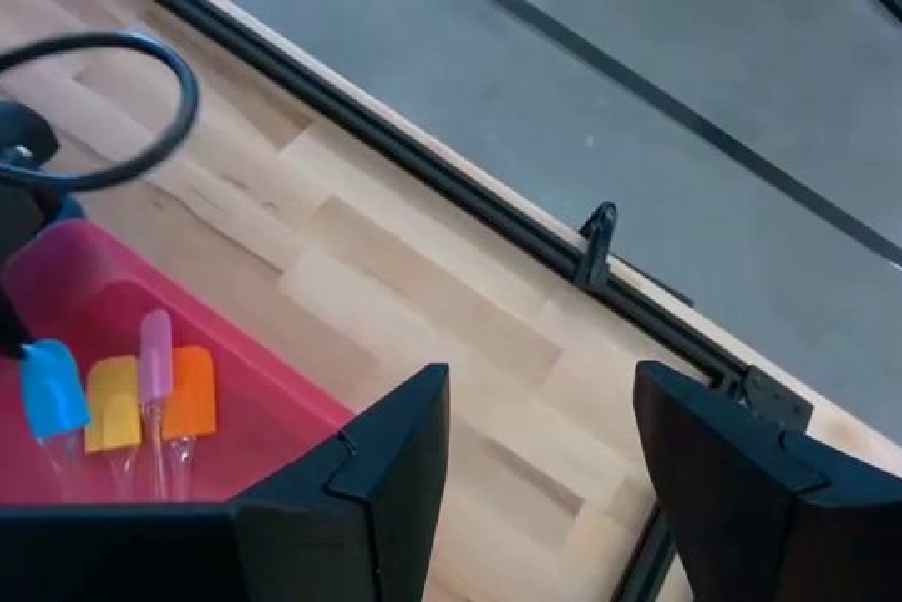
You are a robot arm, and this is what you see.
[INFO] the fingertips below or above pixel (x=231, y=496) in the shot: Above.
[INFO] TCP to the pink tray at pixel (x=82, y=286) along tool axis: 24 cm.
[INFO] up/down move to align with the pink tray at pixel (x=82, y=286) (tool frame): Down by 7 cm.
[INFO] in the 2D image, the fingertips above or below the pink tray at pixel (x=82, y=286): Below.
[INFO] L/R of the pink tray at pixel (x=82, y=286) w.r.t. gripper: Left.
